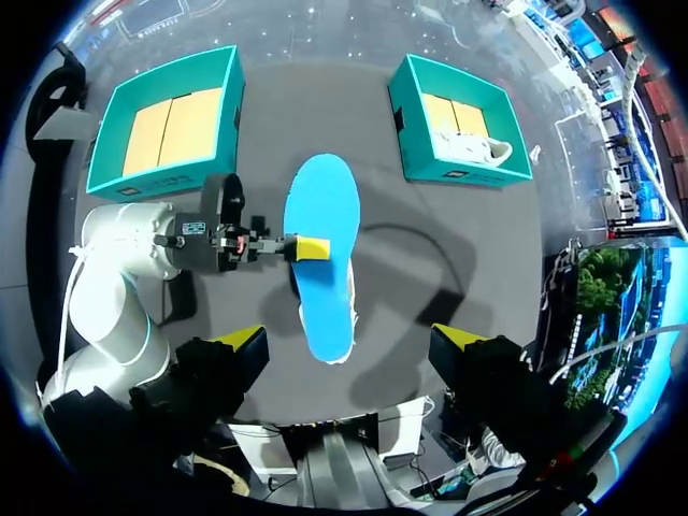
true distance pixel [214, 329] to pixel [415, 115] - 25.7 in
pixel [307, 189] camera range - 10.2 in
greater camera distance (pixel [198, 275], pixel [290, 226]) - Pixel [198, 275]
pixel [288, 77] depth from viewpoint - 18.3 in
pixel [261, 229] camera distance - 18.0 in
